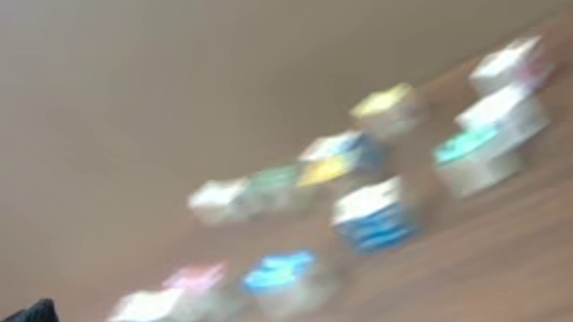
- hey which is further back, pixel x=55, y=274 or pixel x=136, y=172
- Pixel x=55, y=274.
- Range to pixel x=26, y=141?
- Maybe 0.789 m.
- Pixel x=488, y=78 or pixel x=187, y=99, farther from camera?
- I'd go with pixel x=187, y=99.
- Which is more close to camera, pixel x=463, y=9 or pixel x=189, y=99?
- Pixel x=463, y=9.
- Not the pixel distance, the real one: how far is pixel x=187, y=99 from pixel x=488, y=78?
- Around 0.330 m.
